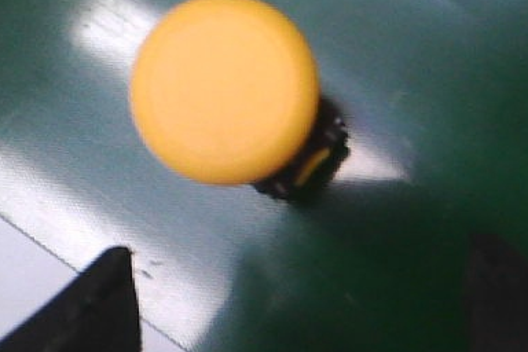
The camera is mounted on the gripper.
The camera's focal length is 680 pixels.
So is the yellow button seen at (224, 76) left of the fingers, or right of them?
left

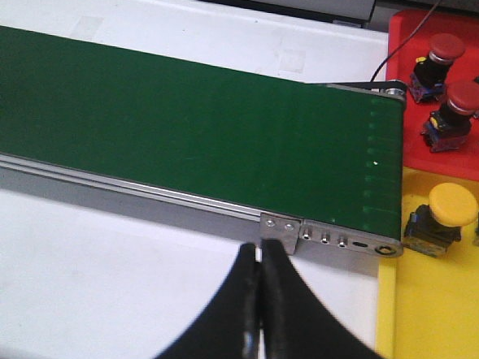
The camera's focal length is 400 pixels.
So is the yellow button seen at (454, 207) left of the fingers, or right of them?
right

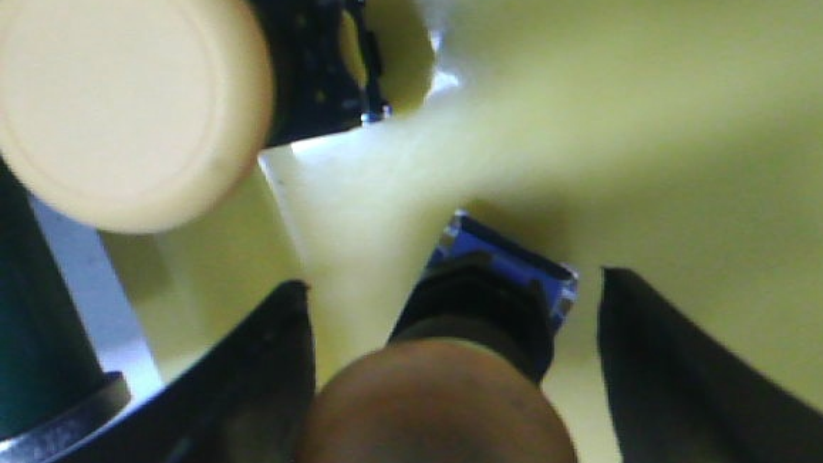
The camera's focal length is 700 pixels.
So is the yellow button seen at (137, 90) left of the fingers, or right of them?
left

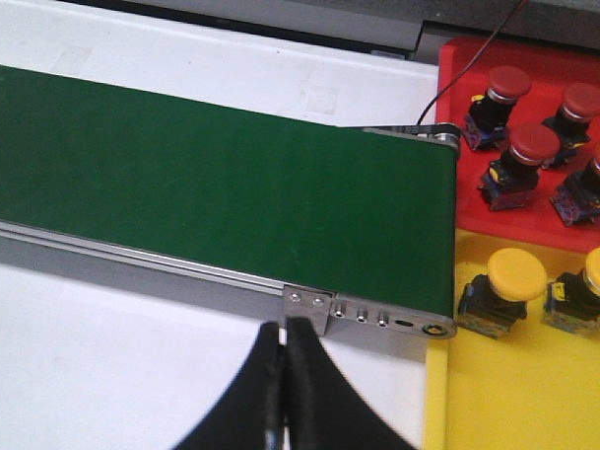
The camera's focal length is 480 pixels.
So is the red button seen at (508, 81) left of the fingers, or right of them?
right

